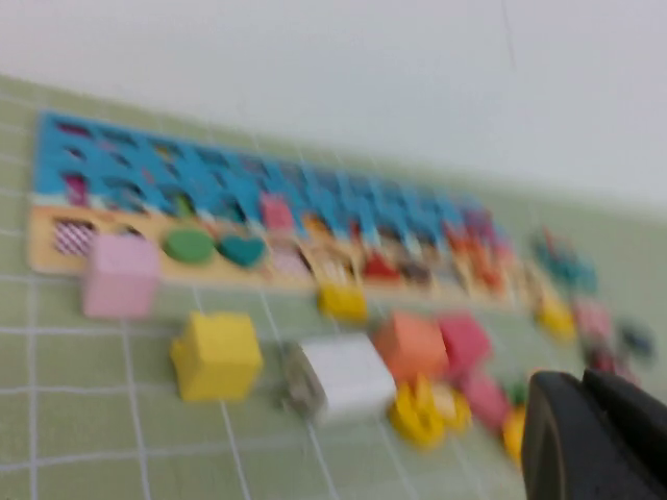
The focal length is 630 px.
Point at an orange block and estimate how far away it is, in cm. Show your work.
Location: (409, 343)
Opposite edges: (403, 313), (415, 377)
Apparent span = sqrt((415 - 403)**2 + (377 - 313)**2) = 65 px
True span ~ 4.3 cm
Depth = focal length * true span / apparent span = 630 * 4.3 / 65 = 41.7 cm
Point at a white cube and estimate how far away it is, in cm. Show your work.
Location: (339, 377)
Opposite edges: (289, 385), (388, 371)
Apparent span = sqrt((388 - 289)**2 + (385 - 371)**2) = 100 px
True span ~ 6.0 cm
Depth = focal length * true span / apparent span = 630 * 6.0 / 100 = 37.8 cm
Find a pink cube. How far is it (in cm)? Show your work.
Location: (121, 280)
Opposite edges: (121, 235), (121, 318)
Apparent span = 318 - 235 = 83 px
True span ~ 4.8 cm
Depth = focal length * true span / apparent span = 630 * 4.8 / 83 = 36.4 cm
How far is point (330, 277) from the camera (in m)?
0.488
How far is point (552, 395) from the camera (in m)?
0.102
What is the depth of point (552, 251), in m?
0.724
